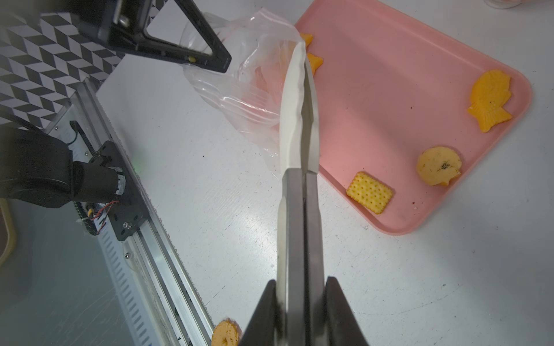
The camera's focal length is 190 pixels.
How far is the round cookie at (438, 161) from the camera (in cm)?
20.5
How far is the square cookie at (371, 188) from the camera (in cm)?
22.2
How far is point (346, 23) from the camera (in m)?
0.295
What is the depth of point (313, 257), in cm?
7.6
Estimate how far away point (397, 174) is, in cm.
23.6
